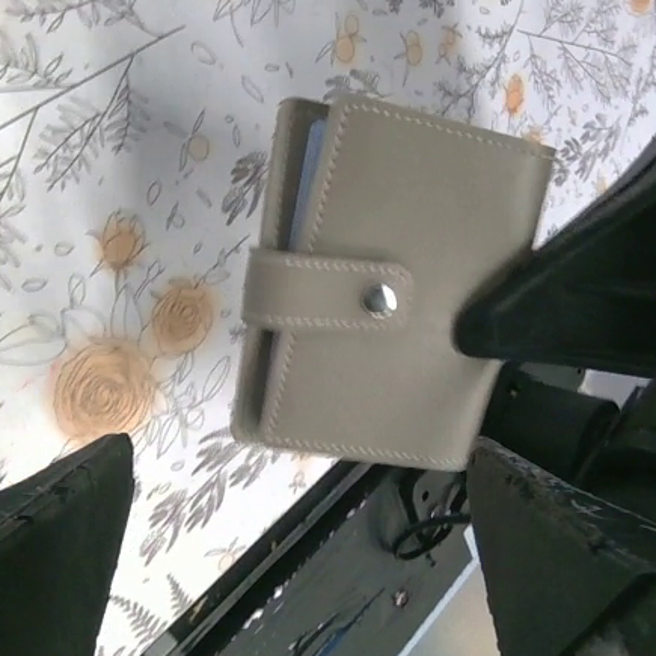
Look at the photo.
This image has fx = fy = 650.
From the fingertips, the distance to the grey card holder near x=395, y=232 comes to 7 cm.
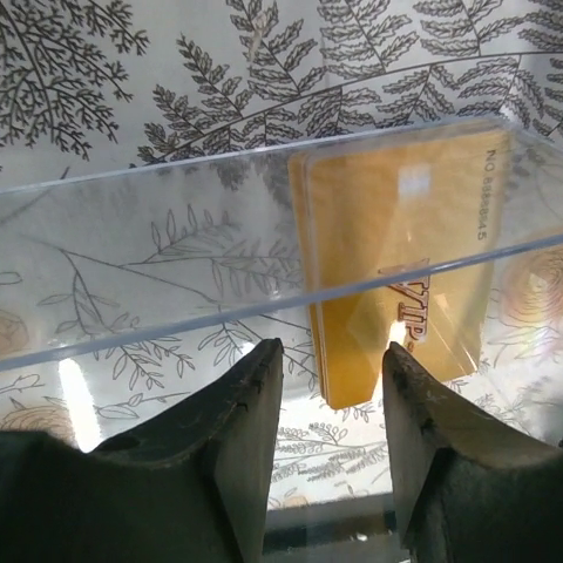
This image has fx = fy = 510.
From the fingertips, the distance to the orange-yellow credit card comes to 5 cm.
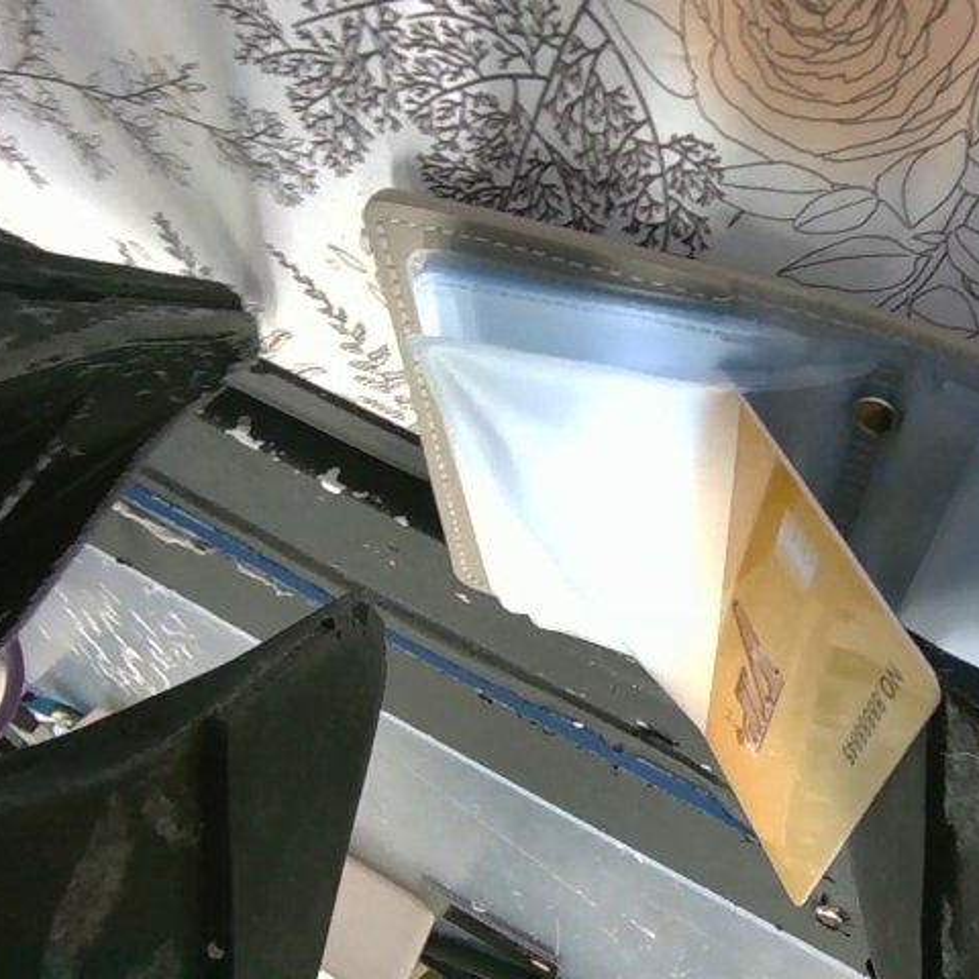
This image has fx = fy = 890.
From the fingertips, the distance to the gold credit card comes to 4 cm.
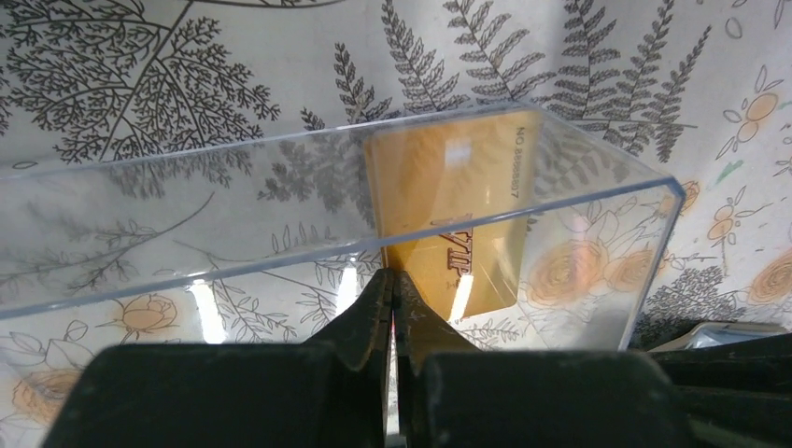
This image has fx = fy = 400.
From the fingertips, the distance to the gold credit card comes to 5 cm.
